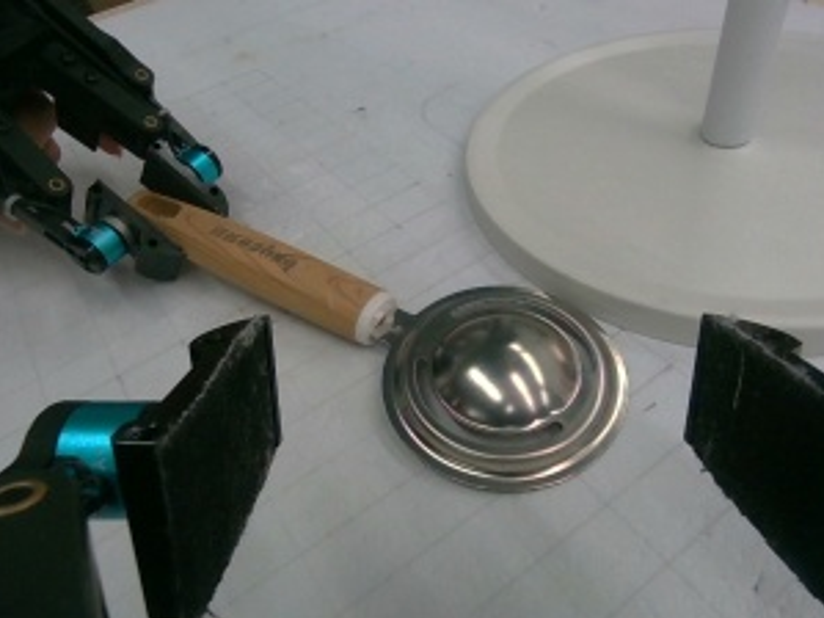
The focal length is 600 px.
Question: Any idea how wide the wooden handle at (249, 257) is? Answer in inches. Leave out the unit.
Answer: 0.8

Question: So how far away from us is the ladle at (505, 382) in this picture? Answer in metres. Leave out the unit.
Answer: 0.178

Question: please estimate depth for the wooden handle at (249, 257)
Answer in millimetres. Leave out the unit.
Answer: 212

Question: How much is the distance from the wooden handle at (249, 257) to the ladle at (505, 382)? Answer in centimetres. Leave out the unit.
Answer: 10.1

